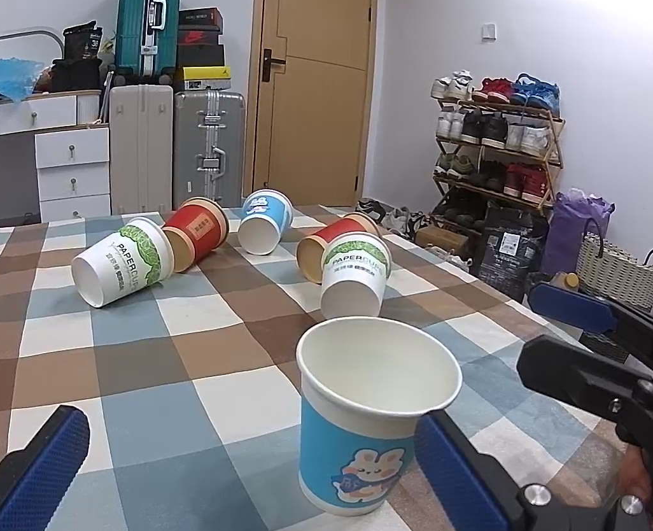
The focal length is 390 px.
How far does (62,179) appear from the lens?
143.3 centimetres

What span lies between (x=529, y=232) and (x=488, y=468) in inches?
68.98

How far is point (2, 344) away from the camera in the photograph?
237mm

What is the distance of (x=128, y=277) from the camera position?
12.87 inches

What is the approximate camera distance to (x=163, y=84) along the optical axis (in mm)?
1597

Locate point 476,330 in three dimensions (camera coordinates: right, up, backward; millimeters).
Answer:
(162, -65, -393)

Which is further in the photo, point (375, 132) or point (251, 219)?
point (375, 132)

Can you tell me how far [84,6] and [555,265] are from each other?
263.4 centimetres

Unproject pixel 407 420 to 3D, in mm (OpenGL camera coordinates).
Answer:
(32, -57, -138)

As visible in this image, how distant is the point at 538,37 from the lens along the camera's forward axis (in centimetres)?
165.4

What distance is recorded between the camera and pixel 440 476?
9.4cm

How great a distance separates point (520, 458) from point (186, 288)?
343mm

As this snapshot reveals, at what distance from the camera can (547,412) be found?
0.272m

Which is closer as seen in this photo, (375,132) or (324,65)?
(324,65)

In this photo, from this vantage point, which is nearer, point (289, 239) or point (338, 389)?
point (338, 389)

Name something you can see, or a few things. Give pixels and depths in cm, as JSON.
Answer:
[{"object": "checked tablecloth", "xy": [198, 343], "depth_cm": 29.8}, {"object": "blue rabbit cup", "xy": [370, 413], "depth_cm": 13.4}]

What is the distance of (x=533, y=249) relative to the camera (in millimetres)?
1547

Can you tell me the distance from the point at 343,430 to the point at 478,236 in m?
1.894
